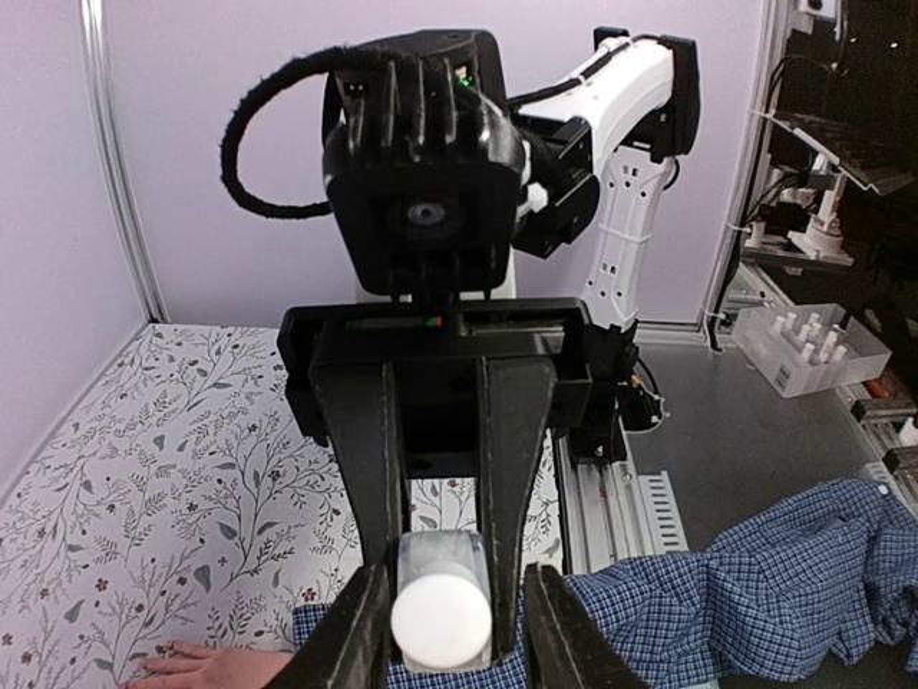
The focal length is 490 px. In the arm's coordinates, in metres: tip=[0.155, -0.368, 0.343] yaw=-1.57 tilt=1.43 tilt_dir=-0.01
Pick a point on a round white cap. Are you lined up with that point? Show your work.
Round white cap: at (441, 613)
Where the gripper would land, going straight down: (456, 585)
Gap right in the picture ~ -0.003 m
Gap up in the picture ~ -0.007 m
Picture right, in the arm's axes = (cos(yaw), sin(yaw)) = (cos(-1.57), sin(-1.57)) = (0.001, -1.000)
Picture up, in the arm's axes = (-sin(yaw), cos(yaw)) = (1.000, 0.001)
Move = gap right * picture right + gap up * picture up = -0.003 * (0.001, -1.000) + (-0.007) * (1.000, 0.001) = (-0.007, 0.003) m
Target = tip + move = (0.155, -0.368) + (-0.007, 0.003) = (0.148, -0.365) m
Length of the move = sqrt((-0.007)**2 + 0.003**2) = 0.008 m
Lined up (within 0.02 m)? 0.008 < 0.02, so yes
